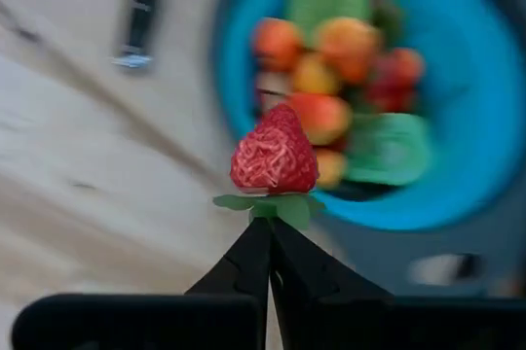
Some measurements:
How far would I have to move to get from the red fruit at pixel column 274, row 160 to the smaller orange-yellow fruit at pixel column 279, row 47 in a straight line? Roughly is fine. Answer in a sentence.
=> The vector from the red fruit at pixel column 274, row 160 to the smaller orange-yellow fruit at pixel column 279, row 47 has a length of 12 cm.
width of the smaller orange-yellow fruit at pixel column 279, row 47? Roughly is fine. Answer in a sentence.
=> The smaller orange-yellow fruit at pixel column 279, row 47 measures 3 cm across.
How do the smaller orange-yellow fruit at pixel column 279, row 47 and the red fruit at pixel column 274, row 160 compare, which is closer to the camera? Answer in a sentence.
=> Of the smaller orange-yellow fruit at pixel column 279, row 47 and the red fruit at pixel column 274, row 160, the camera is closer to the red fruit.
